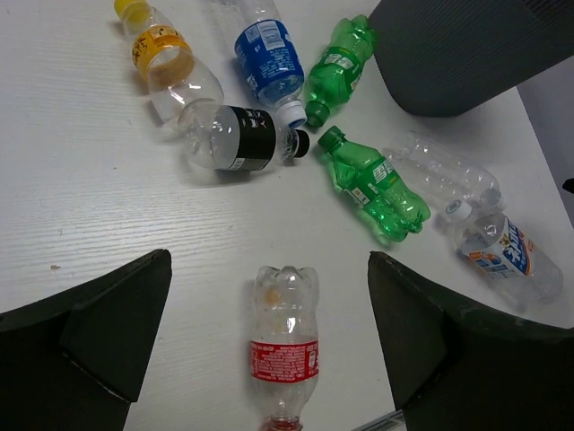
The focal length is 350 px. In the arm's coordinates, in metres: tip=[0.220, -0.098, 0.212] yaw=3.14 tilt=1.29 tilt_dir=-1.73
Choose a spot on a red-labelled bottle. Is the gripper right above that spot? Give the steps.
Red-labelled bottle: pixel (284, 354)
Where the gripper would land: (173, 308)
Gap right in the picture ≈ 0.086 m
Gap up in the picture ≈ -0.038 m
Picture right, in the arm's axes = (cos(yaw), sin(yaw)) = (cos(3.14), sin(3.14)) = (-1.000, 0.002)
Picture up, in the arm's axes = (-sin(yaw), cos(yaw)) = (-0.002, -1.000)
Move = gap right · picture right + gap up · picture up = 0.086 · (-1.000, 0.002) + (-0.038) · (-0.002, -1.000) = (-0.086, 0.038) m
New position = tip + move = (0.220, -0.098) + (-0.086, 0.038) = (0.134, -0.060) m
Distance to move = √((-0.086)² + 0.038²) = 0.094 m
Lined up (within 0.02 m)? 0.094 ≥ 0.02, so no
